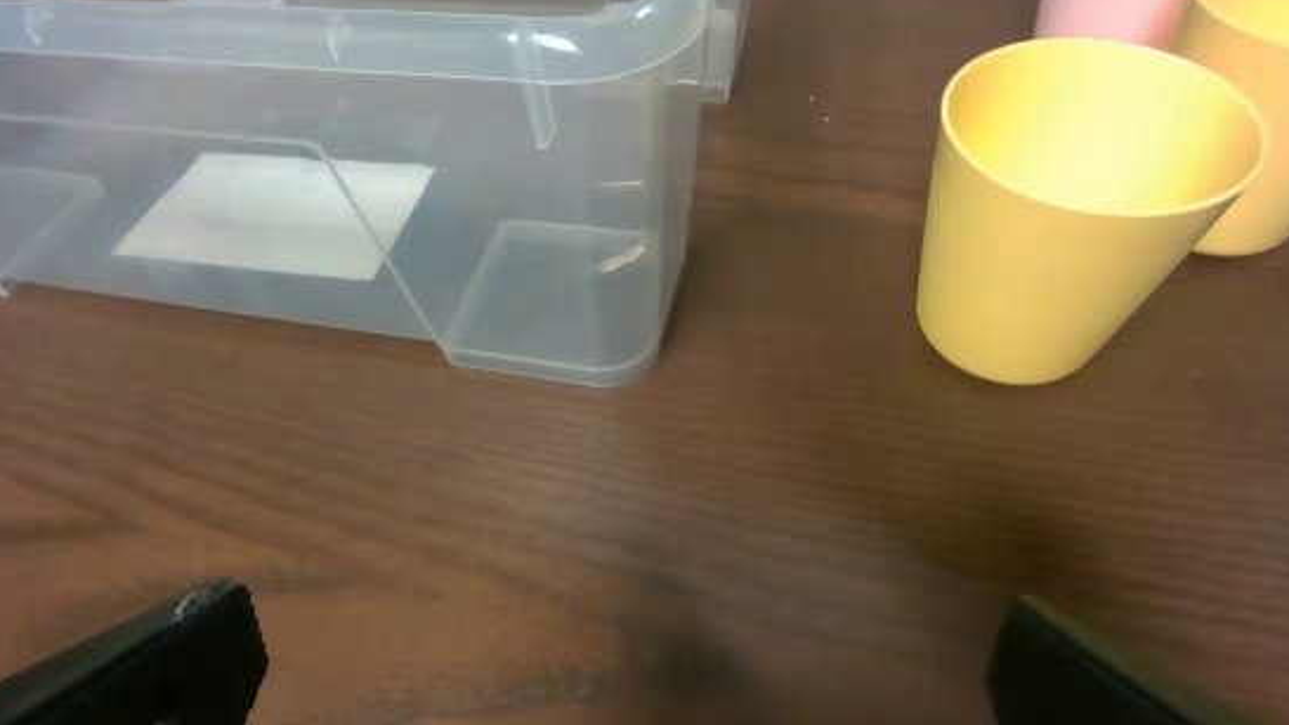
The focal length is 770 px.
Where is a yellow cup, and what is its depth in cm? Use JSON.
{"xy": [1101, 149], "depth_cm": 22.5}
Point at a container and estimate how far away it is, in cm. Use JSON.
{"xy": [345, 140], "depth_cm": 18.6}
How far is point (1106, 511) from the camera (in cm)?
21.7
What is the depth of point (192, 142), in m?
0.201
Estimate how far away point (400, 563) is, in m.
0.226
